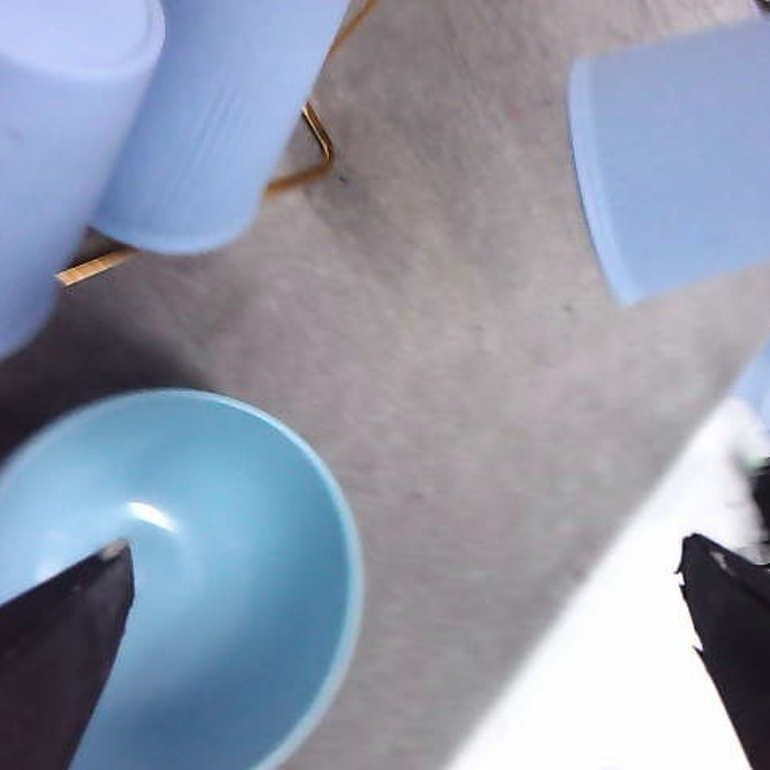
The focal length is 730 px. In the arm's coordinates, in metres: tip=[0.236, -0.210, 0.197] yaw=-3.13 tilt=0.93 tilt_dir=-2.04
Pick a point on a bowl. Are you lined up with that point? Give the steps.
Bowl: pixel (190, 547)
Going straight down, the gripper lands at: (152, 646)
Error right in the picture ~ 0.006 m
Error up in the picture ~ 0.034 m
Picture right, in the arm's axes = (cos(yaw), sin(yaw)) = (cos(-3.13), sin(-3.13)) = (-1.000, -0.012)
Picture up, in the arm's axes = (-sin(yaw), cos(yaw)) = (0.012, -1.000)
Move = error right * picture right + error up * picture up = 0.006 * (-1.000, -0.012) + 0.034 * (0.012, -1.000) = (-0.006, -0.034) m
Target = tip + move = (0.236, -0.210) + (-0.006, -0.034) = (0.230, -0.244) m
Distance to move = sqrt((-0.006)**2 + (-0.034)**2) = 0.035 m
Lined up (within 0.02 m)? 0.035 >= 0.02, so no
